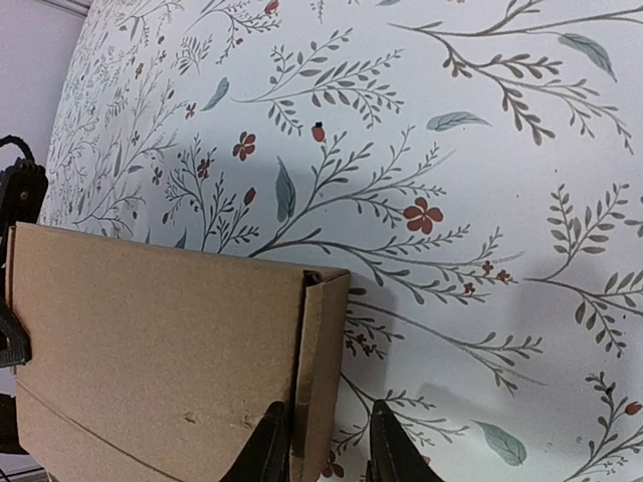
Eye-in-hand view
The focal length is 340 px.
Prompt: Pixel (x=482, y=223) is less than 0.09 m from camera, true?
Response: no

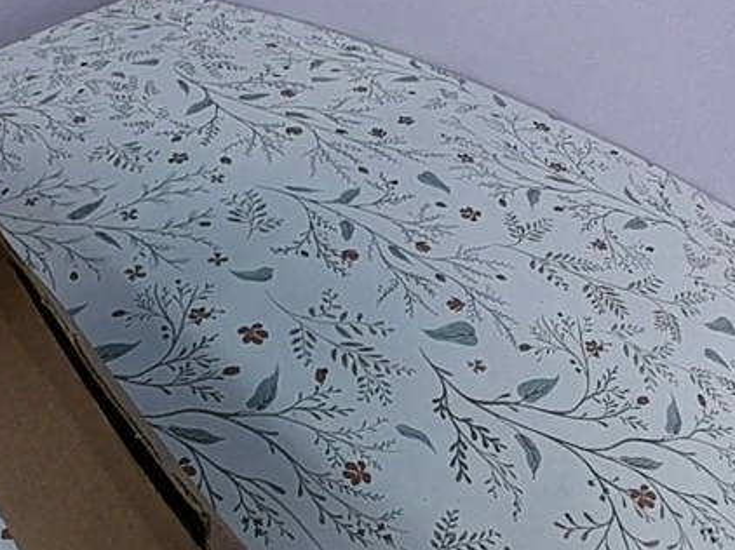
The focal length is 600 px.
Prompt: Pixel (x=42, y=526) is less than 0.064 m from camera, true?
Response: no

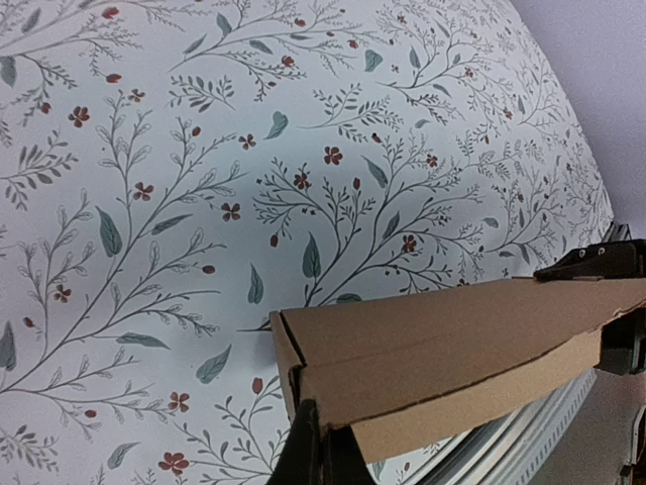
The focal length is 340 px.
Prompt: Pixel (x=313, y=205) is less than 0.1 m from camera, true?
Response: no

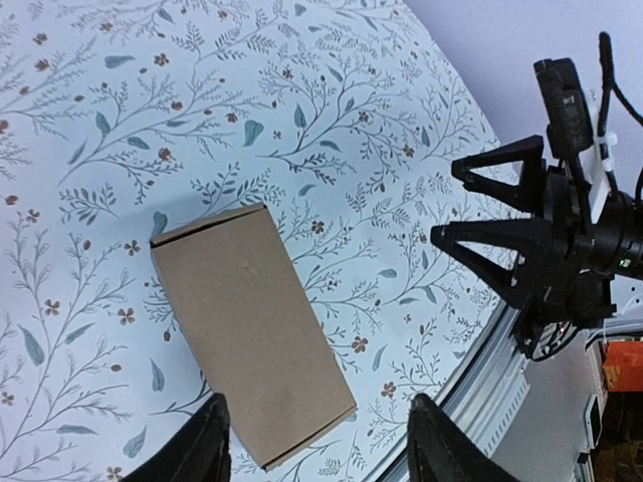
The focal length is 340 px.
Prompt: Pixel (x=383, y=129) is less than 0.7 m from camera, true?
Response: yes

